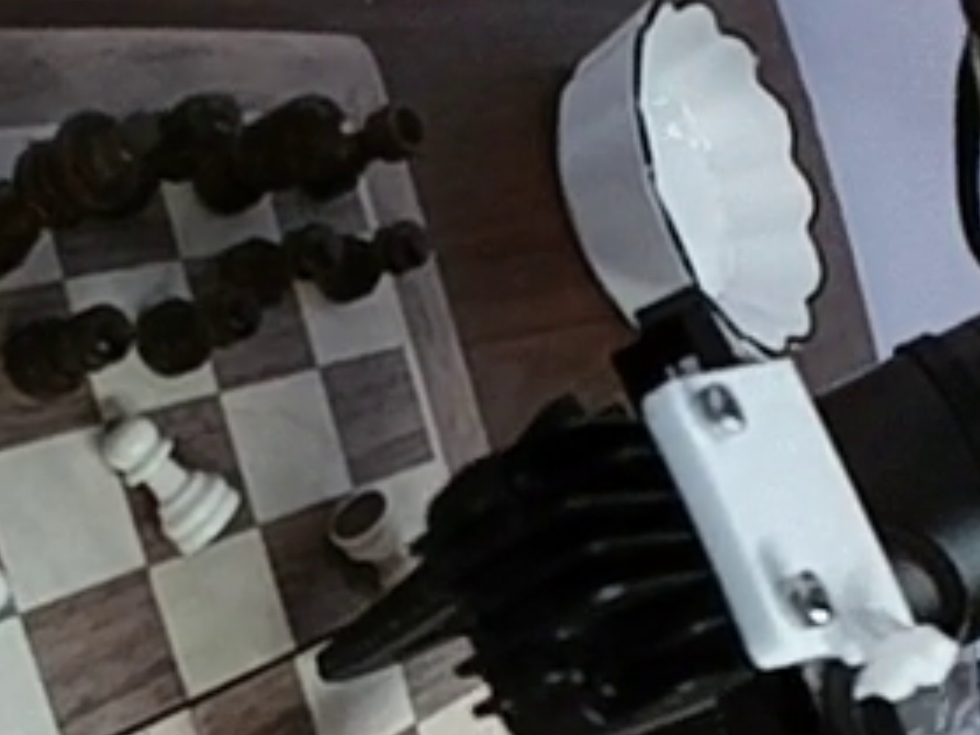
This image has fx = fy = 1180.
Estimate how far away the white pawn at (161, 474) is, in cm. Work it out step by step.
Physical size ≈ 3.0 cm
Edges: (112, 426), (219, 532)
Size in pixels = √((219 − 112)² + (532 − 426)²) = 151 px
Distance = focal length × physical size ÷ size in pixels = 1180 × 3.0 ÷ 151 = 23.4 cm
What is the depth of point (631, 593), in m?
0.127
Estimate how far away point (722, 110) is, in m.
0.452
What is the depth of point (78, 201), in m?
0.183
